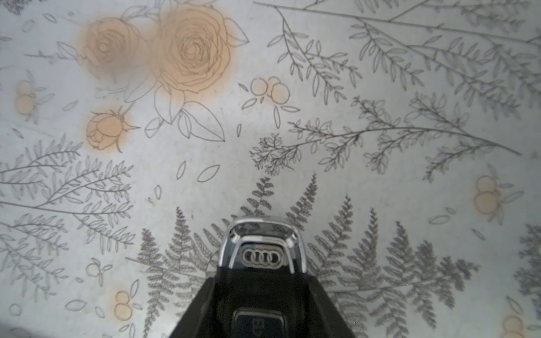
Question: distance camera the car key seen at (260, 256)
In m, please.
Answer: about 0.086 m

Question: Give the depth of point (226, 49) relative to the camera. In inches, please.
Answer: about 3.9 in

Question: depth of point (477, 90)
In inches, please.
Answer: about 3.9 in

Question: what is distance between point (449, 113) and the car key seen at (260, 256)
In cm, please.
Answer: about 10.5 cm

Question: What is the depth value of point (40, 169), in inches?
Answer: about 3.9 in

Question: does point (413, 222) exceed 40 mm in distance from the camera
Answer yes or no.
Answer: yes

